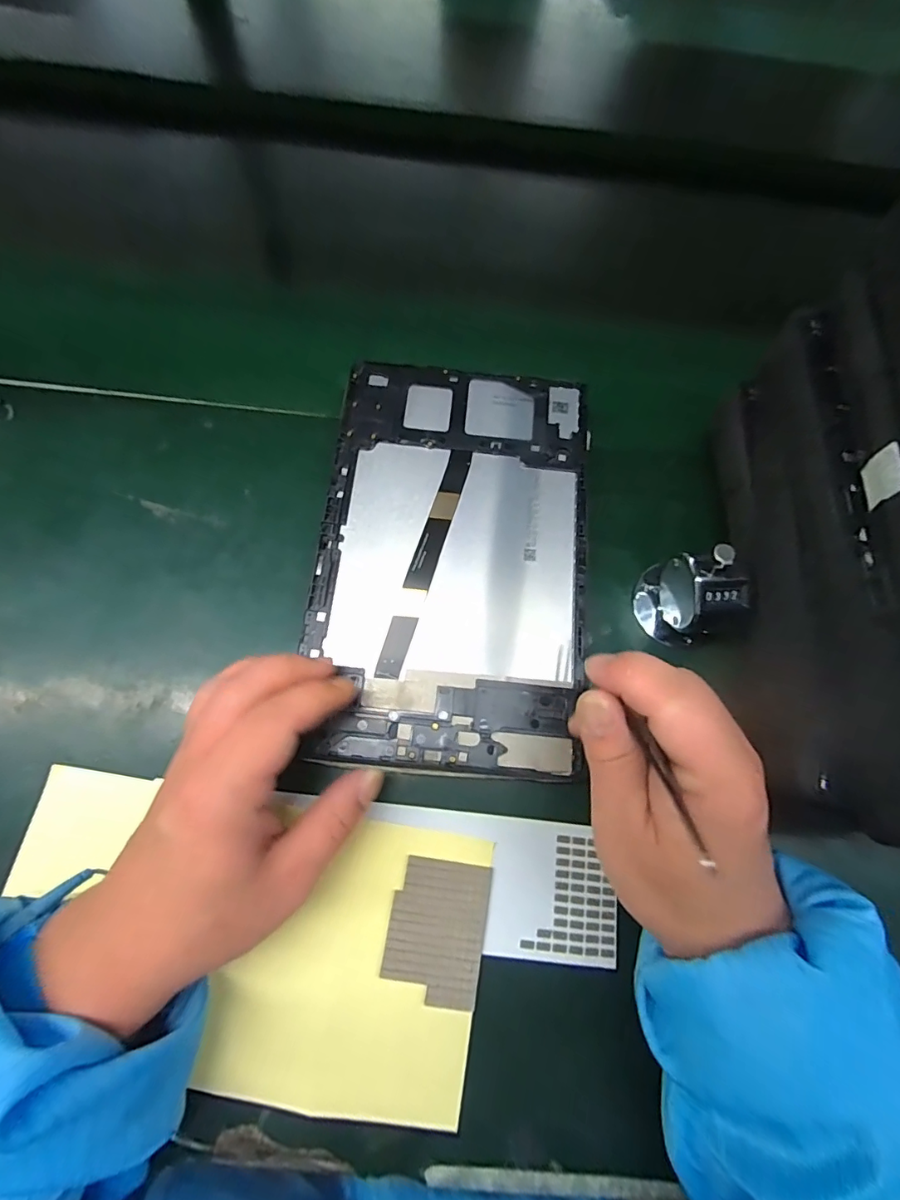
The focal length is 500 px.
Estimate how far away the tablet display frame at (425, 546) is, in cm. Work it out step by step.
Edges: (443, 369), (443, 772)
Real size ≈ 22.9 cm
Size in pixels = 772 − 369 = 403 px
Depth = focal length × real size / size in pixels = 500 × 22.9 / 403 = 28.4 cm
